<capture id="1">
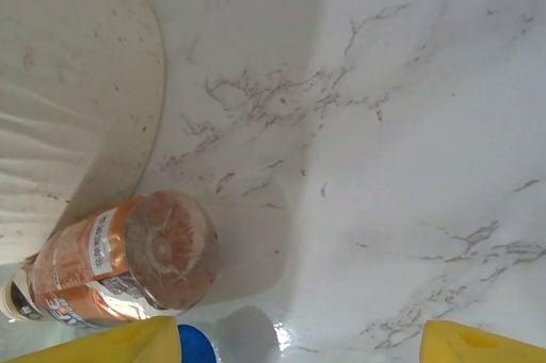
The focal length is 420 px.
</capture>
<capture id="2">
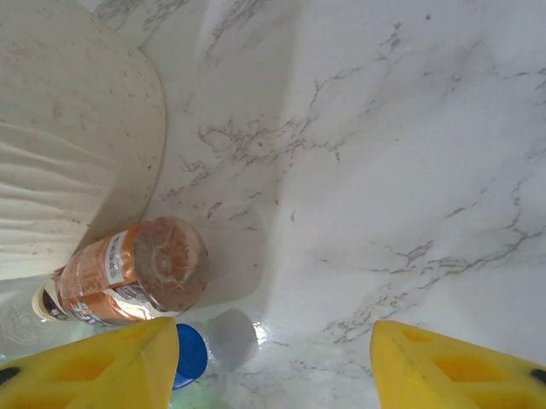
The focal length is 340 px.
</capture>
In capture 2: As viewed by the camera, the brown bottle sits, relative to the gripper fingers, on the left.
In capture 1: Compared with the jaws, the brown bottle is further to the left in the image.
